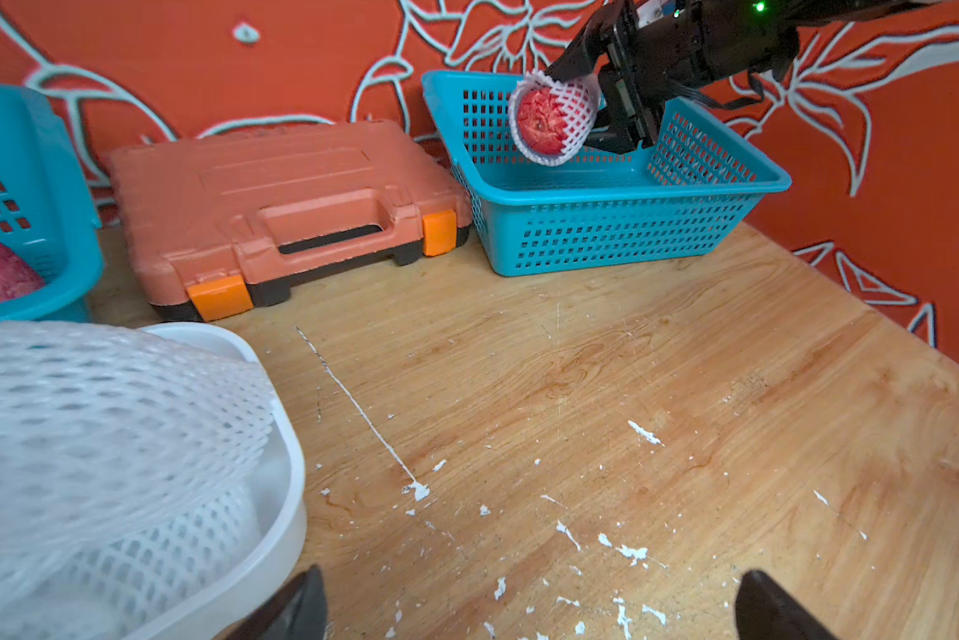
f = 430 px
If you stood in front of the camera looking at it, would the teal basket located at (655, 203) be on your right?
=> no
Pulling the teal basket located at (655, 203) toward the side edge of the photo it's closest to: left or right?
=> right
